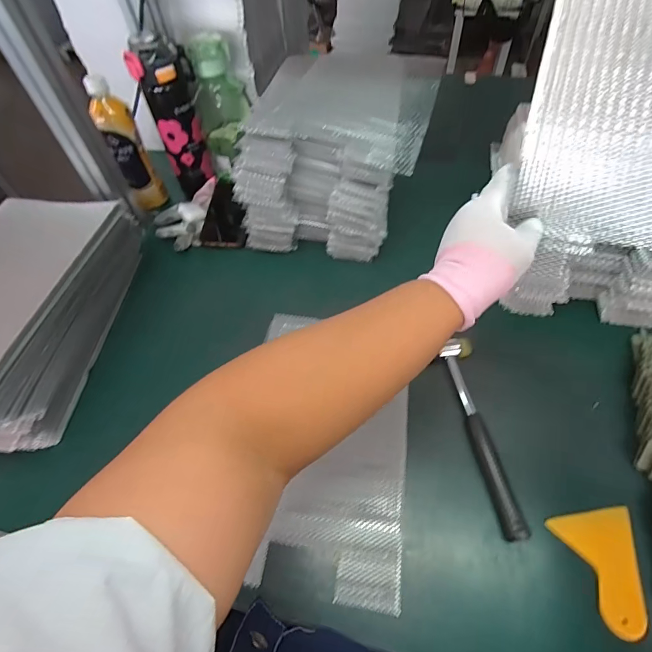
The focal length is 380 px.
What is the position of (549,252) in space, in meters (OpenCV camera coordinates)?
(0.277, -0.091, 0.468)

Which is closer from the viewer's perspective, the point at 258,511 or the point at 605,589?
the point at 258,511

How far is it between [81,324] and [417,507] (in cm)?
46.9

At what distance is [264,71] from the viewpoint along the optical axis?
0.730 metres

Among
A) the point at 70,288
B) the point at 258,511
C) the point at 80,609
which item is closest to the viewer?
the point at 80,609

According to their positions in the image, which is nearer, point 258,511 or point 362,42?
point 258,511

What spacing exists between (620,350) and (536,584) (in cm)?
32.0

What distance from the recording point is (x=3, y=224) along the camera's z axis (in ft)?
1.999

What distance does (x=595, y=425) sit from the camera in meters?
0.462

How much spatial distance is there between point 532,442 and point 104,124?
0.798 m

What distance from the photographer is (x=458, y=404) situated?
18.28 inches

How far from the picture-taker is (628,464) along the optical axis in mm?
428

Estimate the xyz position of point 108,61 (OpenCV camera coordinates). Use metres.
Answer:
(-0.445, -0.542, 0.773)

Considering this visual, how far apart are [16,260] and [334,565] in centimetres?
69.6

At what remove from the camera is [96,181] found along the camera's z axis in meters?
0.588

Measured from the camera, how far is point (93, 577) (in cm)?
14.0

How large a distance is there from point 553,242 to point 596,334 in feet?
0.522

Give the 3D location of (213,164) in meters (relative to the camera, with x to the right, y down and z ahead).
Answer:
(-0.219, -0.315, 0.736)

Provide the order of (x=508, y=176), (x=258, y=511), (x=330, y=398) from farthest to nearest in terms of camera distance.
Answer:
1. (x=508, y=176)
2. (x=330, y=398)
3. (x=258, y=511)

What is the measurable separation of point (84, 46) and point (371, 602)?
1025 mm

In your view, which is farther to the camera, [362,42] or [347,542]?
[362,42]

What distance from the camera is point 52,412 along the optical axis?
0.453 meters

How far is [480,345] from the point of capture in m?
0.570
